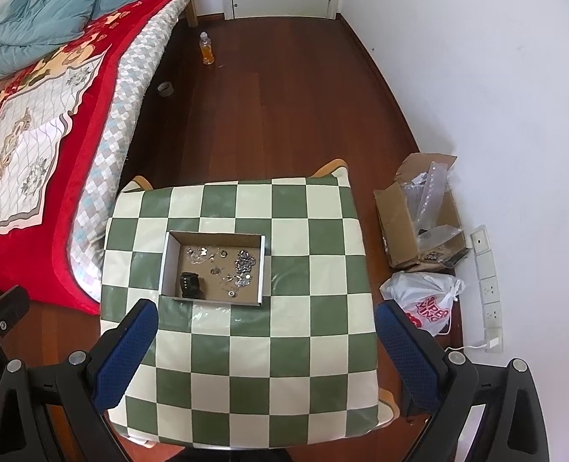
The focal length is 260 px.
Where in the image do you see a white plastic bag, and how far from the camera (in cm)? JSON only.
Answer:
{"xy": [423, 299], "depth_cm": 77.1}

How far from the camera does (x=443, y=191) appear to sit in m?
0.889

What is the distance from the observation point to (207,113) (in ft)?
3.930

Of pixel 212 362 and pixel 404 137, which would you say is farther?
pixel 404 137

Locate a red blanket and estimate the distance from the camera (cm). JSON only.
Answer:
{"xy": [78, 158], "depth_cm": 52.5}

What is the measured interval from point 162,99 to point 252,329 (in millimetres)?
1358

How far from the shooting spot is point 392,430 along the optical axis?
751 mm

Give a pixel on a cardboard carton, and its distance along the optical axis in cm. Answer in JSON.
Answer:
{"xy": [421, 219], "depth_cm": 94.0}

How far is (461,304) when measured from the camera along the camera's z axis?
2.776 feet

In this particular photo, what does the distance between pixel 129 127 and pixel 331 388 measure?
872mm

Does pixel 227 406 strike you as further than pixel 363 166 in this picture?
No

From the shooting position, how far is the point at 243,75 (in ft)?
4.328

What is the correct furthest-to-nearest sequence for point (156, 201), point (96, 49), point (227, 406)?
point (96, 49) → point (156, 201) → point (227, 406)

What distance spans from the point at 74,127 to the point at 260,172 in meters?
0.755

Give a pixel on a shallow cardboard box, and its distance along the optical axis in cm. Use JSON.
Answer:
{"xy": [167, 265], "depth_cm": 44.1}

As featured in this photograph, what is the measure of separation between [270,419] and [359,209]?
2.826 feet

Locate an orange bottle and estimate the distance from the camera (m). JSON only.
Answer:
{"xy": [207, 49], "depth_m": 1.254}

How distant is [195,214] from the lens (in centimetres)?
53.8

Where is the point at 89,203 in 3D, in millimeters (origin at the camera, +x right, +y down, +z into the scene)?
(-482, -68, 517)

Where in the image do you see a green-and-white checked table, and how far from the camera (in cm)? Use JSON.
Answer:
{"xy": [268, 363], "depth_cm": 44.6}

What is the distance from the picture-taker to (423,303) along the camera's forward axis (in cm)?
76.4

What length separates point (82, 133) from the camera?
54.9 centimetres

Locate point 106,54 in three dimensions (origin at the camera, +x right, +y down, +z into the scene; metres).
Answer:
(-0.697, -0.710, 0.686)
